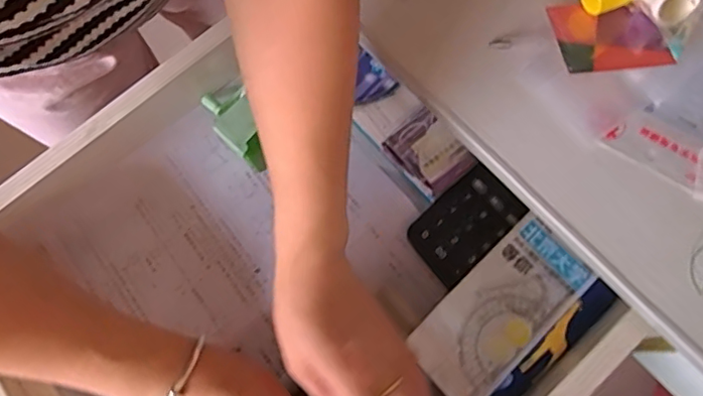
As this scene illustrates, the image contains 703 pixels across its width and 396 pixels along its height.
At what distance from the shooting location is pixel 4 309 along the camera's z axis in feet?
1.09

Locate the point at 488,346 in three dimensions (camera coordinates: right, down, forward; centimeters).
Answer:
(10.9, 11.5, 45.9)

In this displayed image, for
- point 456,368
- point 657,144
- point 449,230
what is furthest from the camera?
point 449,230

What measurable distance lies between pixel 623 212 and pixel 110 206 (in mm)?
451

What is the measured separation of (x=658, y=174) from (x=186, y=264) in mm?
406

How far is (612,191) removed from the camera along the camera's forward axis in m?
0.39

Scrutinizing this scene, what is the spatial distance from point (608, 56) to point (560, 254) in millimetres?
163

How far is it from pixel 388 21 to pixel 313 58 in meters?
0.15

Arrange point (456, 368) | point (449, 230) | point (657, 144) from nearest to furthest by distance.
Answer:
1. point (657, 144)
2. point (456, 368)
3. point (449, 230)

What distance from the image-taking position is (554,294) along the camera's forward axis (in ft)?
1.52

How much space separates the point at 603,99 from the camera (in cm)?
40.6

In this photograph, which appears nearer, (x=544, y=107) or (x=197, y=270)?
(x=544, y=107)

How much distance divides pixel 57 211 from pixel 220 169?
0.16 metres

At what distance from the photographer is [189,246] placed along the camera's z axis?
547mm

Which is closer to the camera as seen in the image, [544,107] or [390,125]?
[544,107]

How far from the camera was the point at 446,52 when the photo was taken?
16.94 inches

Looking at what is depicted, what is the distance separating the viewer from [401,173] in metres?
0.55

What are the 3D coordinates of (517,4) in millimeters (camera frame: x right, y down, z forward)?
(132, -154, 433)

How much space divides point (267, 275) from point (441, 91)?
0.24 m

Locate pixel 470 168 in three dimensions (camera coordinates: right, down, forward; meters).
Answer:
(0.109, -0.028, 0.512)

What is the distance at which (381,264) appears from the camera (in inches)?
20.85

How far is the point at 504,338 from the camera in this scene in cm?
45.7

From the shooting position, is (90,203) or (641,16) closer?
(641,16)
